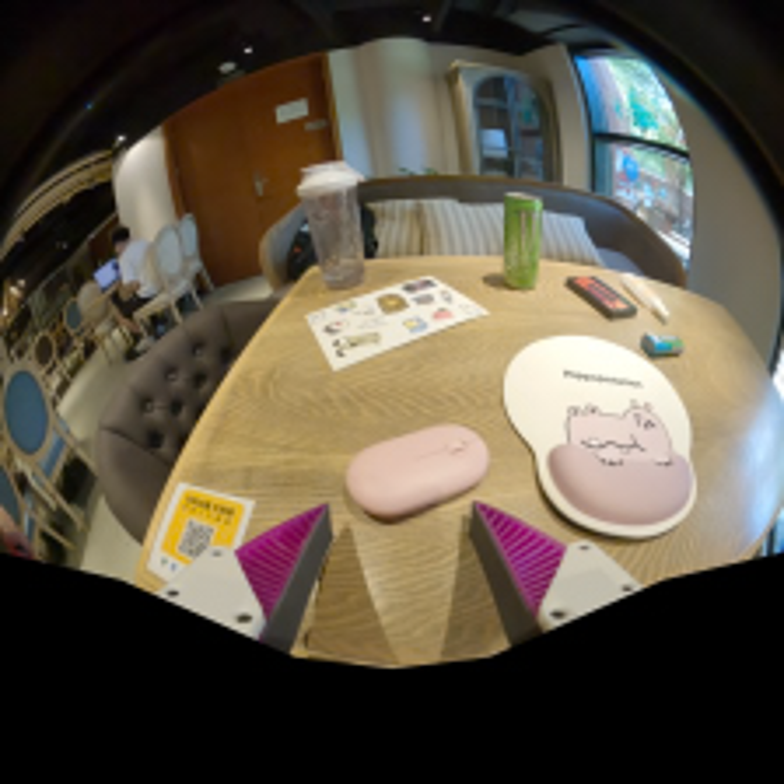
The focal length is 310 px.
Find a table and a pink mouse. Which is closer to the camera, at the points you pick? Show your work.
Table: pixel (334, 414), depth ≈ 28.6 cm
Pink mouse: pixel (421, 470), depth ≈ 21.4 cm
Compare the depths: 21.4 < 28.6
Closer: pink mouse
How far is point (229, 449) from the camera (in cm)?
26.8
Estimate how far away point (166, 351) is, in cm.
55.5
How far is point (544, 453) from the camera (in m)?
0.223
